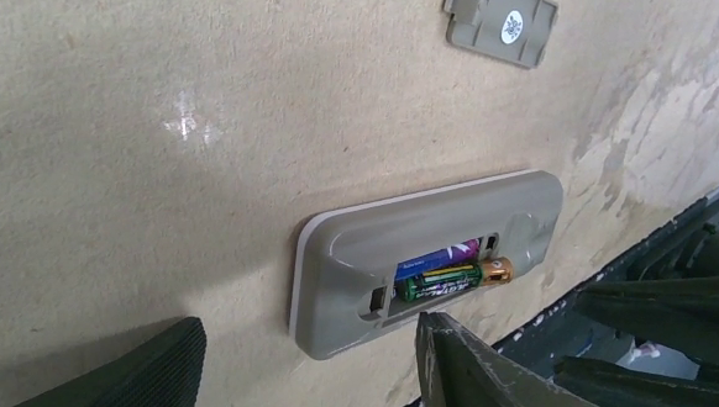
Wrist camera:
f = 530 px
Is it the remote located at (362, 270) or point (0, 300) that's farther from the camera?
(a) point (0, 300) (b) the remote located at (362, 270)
b
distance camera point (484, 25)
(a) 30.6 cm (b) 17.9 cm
b
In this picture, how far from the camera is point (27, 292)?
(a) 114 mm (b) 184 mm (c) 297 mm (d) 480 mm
a
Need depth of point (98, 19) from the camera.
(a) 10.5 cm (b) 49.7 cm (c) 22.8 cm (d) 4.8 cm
a
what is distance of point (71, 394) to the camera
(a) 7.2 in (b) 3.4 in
b
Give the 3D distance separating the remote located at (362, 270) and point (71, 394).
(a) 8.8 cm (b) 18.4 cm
a
